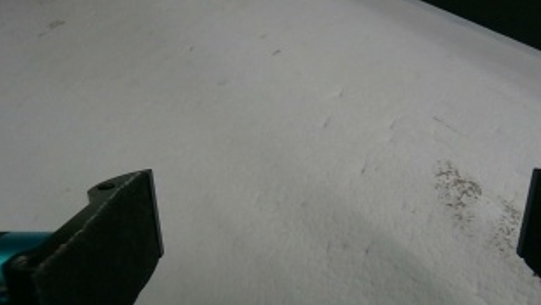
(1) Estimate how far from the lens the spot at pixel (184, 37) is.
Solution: Roughly 208 millimetres.
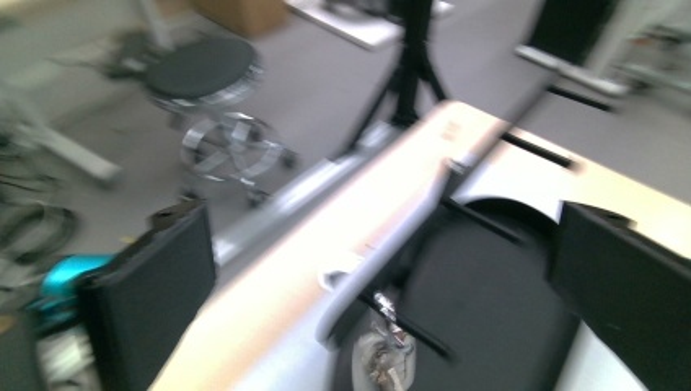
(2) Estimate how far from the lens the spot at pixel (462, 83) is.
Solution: Roughly 1708 millimetres.
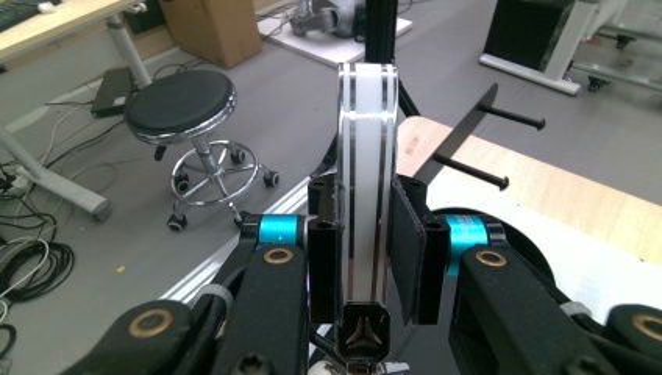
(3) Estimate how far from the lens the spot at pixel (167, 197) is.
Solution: Roughly 1327 millimetres.
